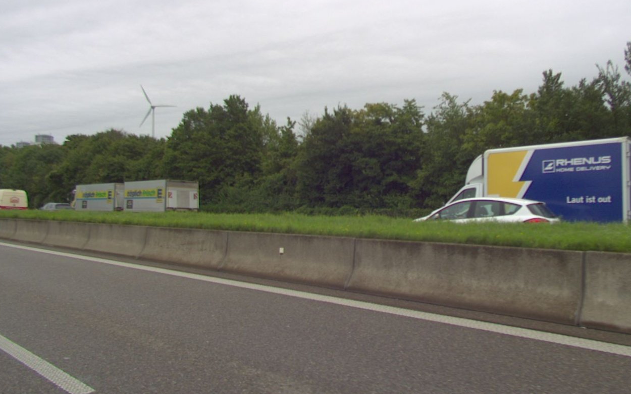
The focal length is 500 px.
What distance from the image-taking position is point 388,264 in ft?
24.6

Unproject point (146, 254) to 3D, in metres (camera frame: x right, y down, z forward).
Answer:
(-4.10, 1.36, 12.65)

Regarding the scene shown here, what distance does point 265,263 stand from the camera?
9.57m

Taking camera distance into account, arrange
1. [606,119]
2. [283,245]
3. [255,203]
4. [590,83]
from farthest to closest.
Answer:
[255,203]
[590,83]
[606,119]
[283,245]

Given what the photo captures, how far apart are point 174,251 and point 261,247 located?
124 inches

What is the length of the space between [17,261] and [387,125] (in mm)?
40104

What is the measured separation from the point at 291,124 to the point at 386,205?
2186 centimetres

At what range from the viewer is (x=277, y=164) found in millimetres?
61111

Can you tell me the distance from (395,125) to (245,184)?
24577 millimetres

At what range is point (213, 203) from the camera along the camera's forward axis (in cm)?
3659

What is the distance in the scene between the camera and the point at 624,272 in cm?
525

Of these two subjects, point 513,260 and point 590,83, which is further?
point 590,83

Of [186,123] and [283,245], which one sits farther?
[186,123]

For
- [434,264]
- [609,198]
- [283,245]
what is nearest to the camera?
[434,264]

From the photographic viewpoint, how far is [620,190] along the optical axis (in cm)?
1263

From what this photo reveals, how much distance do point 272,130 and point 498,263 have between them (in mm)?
58857

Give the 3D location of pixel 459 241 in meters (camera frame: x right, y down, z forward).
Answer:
(2.03, 0.62, 6.97)

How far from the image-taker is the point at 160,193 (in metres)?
37.3

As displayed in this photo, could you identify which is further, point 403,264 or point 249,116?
point 249,116

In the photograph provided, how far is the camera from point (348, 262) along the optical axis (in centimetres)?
807

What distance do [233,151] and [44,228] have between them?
170 feet

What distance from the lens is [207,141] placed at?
216 ft

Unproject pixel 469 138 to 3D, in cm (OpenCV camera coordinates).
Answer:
(1232, -454, 3950)
